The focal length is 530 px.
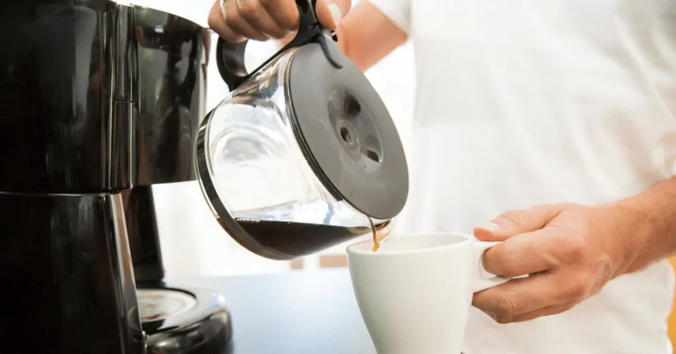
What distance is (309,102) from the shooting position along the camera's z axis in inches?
13.3

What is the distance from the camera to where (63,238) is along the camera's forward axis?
323mm

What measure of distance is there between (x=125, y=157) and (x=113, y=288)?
0.09 m

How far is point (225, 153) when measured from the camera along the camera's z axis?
395mm

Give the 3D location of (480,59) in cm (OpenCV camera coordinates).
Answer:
(17, -14, 62)

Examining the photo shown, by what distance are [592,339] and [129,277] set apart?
494 millimetres

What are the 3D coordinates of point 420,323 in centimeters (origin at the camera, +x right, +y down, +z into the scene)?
(5, 9, 34)

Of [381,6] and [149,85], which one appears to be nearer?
[149,85]

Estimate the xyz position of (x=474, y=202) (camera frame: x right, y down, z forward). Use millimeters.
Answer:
(161, 30, 625)

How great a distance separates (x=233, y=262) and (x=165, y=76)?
104cm

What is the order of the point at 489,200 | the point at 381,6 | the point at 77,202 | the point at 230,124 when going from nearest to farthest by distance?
the point at 77,202
the point at 230,124
the point at 489,200
the point at 381,6

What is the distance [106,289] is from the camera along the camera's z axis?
342 mm

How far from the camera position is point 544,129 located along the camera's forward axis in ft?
1.94

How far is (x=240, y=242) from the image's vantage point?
0.40 meters

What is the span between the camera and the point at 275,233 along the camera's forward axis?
1.26ft

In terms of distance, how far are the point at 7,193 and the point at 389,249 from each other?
25 cm

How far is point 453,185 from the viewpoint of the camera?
0.64 metres

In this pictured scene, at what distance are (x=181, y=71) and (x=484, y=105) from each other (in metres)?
0.35

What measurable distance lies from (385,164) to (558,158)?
0.95 ft

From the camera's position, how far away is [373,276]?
13.1 inches

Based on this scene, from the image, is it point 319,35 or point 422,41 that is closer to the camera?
point 319,35

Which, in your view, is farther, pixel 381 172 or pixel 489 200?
pixel 489 200

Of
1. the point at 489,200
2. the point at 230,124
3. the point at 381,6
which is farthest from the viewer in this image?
the point at 381,6
